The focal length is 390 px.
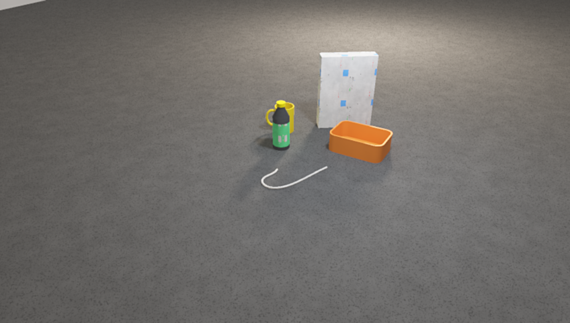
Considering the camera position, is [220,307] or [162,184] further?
[162,184]

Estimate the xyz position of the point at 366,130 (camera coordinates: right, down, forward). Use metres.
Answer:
(0.302, -0.116, 1.445)

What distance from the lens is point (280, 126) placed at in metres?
1.360

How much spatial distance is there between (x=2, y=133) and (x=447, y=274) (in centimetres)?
165.3

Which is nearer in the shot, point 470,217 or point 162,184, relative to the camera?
point 470,217

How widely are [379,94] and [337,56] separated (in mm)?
531

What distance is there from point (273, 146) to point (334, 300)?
690 millimetres

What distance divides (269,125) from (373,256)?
79.0 cm

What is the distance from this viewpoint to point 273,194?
1.178 metres

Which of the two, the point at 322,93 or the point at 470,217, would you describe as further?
the point at 322,93

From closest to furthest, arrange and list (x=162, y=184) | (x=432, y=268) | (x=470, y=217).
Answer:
(x=432, y=268) < (x=470, y=217) < (x=162, y=184)

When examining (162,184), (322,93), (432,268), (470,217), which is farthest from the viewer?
(322,93)

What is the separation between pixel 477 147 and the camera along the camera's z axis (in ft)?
4.683

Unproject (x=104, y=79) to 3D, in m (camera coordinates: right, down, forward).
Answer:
(-0.957, -0.433, 2.070)

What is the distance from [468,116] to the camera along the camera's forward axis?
166.6cm

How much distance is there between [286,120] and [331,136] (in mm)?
169

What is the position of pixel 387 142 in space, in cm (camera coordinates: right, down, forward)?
(35.3, -6.6, 134.4)

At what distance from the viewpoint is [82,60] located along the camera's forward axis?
93.03 inches

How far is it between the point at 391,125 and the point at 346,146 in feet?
1.079

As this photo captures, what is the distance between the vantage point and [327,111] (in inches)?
60.34

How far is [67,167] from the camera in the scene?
1.311 m

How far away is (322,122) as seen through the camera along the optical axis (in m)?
1.555

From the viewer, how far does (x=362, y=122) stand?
5.151 feet
